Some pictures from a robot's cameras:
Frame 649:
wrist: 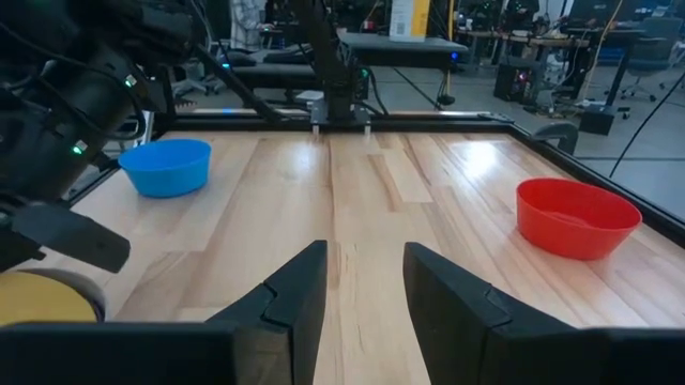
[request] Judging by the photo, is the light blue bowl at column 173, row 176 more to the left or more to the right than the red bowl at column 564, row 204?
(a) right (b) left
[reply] b
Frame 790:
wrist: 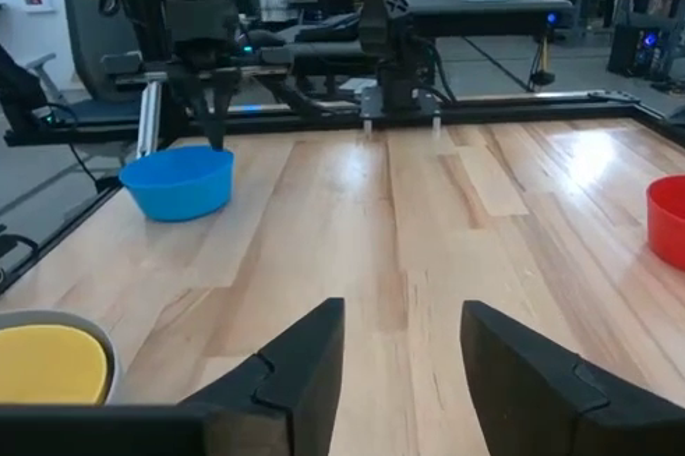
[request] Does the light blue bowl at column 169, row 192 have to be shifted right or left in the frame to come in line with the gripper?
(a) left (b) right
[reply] b
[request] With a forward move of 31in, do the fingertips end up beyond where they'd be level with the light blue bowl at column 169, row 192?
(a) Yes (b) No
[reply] a
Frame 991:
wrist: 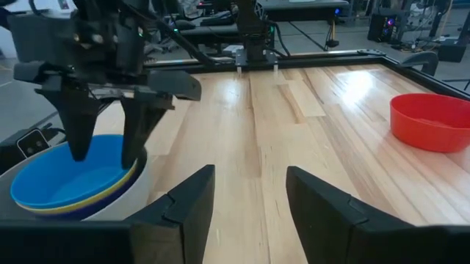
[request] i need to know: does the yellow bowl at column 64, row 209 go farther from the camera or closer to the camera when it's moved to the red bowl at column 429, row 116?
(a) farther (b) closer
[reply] a
